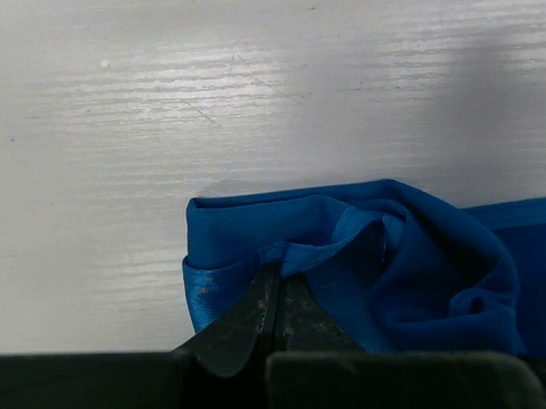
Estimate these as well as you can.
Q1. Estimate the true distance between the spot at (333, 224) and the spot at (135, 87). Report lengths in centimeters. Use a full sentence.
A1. A straight line from the spot at (333, 224) to the spot at (135, 87) would be 7.7 cm long.

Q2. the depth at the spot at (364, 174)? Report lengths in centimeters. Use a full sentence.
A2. The estimated depth of the spot at (364, 174) from the camera is 14.3 cm.

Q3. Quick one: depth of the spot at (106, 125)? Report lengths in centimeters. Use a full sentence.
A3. Relative to the camera, the spot at (106, 125) sits at a depth of 14.9 cm.

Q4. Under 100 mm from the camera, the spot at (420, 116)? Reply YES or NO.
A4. NO

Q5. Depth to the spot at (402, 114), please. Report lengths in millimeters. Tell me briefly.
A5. The spot at (402, 114) is at a depth of 137 mm.

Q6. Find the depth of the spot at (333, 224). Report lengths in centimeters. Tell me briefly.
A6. The spot at (333, 224) sits 13.9 cm from the camera.

